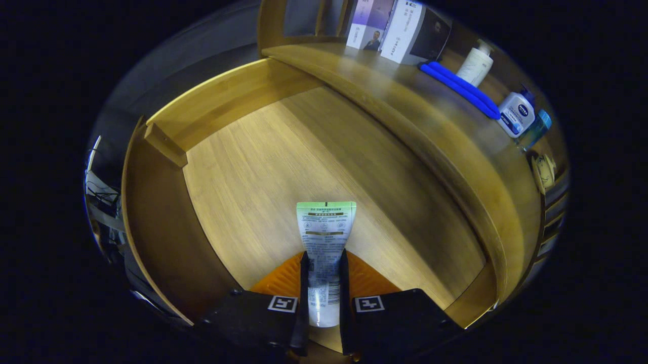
the point at 301,154 range from camera = 0.196 m
the point at 373,256 range from camera = 0.157 m
the point at 465,224 range from camera = 0.176 m
the point at 402,191 range from camera = 0.190 m
the point at 216,162 range from camera = 0.184 m
